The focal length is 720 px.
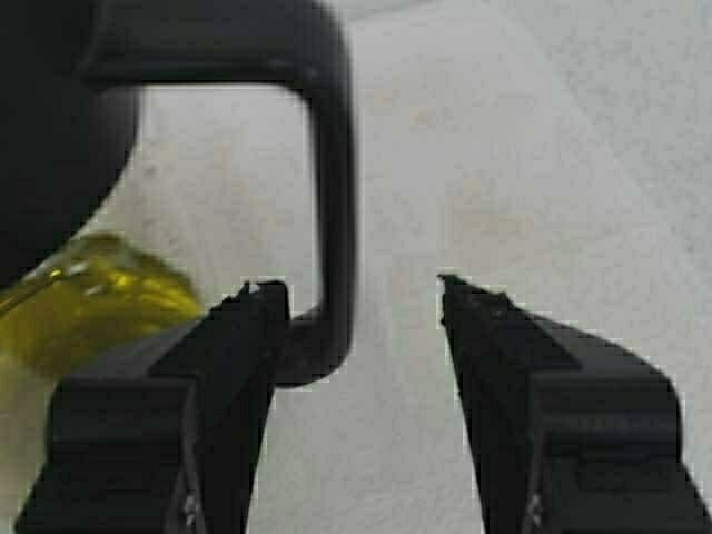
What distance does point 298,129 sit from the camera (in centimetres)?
30.3

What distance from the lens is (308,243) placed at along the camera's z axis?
0.278m

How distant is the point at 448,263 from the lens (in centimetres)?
26.0

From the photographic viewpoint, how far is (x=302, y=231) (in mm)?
280

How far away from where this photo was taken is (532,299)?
25.6 centimetres

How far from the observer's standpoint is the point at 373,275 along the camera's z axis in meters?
0.256

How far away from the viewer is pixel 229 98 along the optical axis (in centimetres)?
31.5
